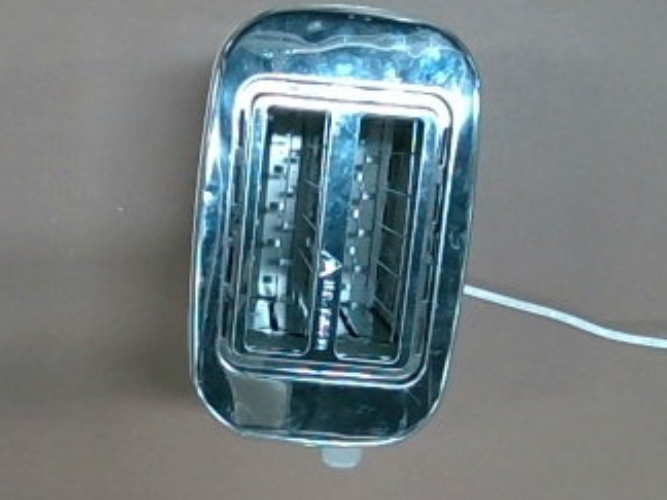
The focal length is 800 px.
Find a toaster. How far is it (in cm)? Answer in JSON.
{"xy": [340, 250], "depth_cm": 44.7}
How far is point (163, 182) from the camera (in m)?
0.619
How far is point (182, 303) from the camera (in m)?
0.632
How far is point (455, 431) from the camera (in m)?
0.647
